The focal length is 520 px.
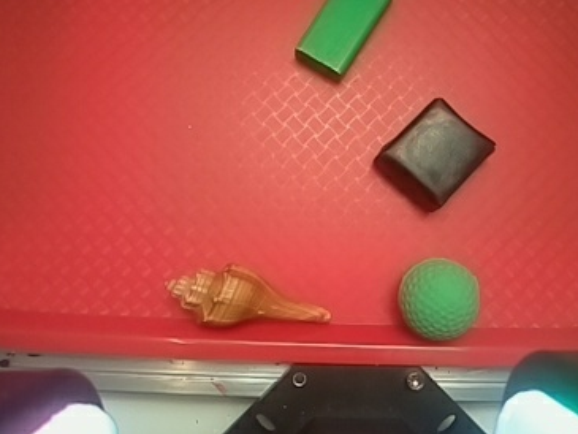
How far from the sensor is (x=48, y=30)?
0.996 feet

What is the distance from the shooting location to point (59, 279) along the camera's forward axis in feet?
0.959

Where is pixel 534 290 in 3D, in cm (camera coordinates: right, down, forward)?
(13.7, 4.1, 28.8)

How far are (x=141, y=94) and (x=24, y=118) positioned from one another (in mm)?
71

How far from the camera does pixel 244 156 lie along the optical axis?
296 millimetres

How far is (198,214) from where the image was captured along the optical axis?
0.294m

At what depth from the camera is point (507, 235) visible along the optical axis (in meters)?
0.290

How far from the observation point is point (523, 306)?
28.7 cm

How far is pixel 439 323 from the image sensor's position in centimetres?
26.4

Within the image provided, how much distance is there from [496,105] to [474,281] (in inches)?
4.05

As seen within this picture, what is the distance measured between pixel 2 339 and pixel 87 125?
0.419 ft

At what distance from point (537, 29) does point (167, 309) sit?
0.878 feet

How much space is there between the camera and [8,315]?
288 mm

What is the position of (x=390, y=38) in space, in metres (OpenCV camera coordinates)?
(0.059, -0.103, 0.299)

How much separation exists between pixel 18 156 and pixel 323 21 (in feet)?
0.628

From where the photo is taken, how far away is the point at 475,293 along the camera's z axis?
26.7cm

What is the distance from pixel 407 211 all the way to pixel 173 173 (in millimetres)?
133

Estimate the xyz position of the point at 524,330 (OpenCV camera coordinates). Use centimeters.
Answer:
(13.0, 6.3, 28.6)
